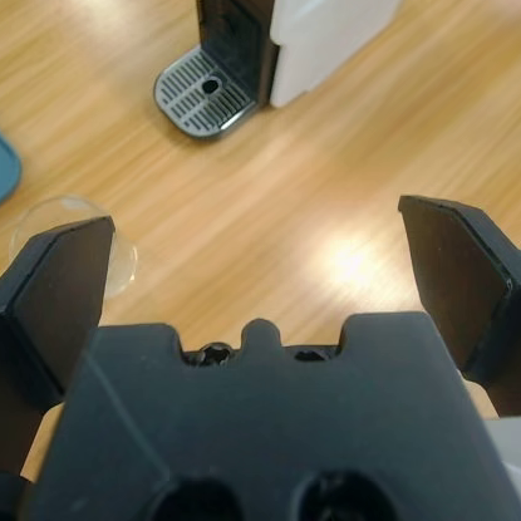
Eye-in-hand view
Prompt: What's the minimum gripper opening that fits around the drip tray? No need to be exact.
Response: My estimate is 81 mm.

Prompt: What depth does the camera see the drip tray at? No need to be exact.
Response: 352 mm or so.

